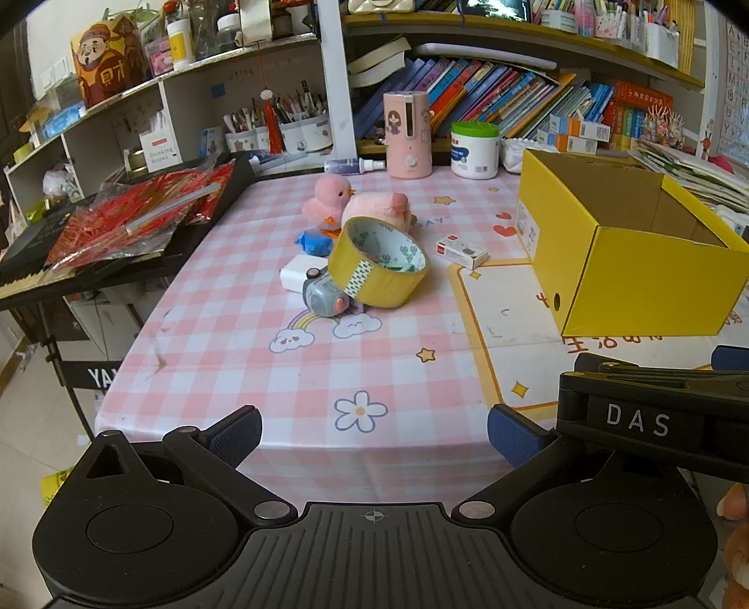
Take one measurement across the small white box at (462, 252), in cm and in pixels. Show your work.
Actual span ≈ 5.9 cm
Endpoints: (438, 241), (483, 262)
Span in the image = √((483 - 438)² + (262 - 241)²) = 50 px
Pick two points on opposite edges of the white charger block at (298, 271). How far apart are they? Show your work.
Actual span ≈ 4.8 cm
Endpoints: (284, 288), (313, 256)
Span in the image = √((313 - 284)² + (288 - 256)²) = 43 px
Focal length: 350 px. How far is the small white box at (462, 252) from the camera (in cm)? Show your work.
Distance from the camera = focal length × actual span / span in the image = 350 × 5.9 / 50 = 41.3 cm
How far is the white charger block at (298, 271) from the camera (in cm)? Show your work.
Distance from the camera = focal length × actual span / span in the image = 350 × 4.8 / 43 = 39.1 cm
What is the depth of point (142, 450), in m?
0.079
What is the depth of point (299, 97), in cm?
77.0
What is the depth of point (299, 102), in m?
0.765
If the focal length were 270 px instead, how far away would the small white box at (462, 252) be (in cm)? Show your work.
Distance from the camera = focal length × actual span / span in the image = 270 × 5.9 / 50 = 31.9 cm
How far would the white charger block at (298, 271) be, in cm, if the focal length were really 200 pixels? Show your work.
Distance from the camera = focal length × actual span / span in the image = 200 × 4.8 / 43 = 22.3 cm
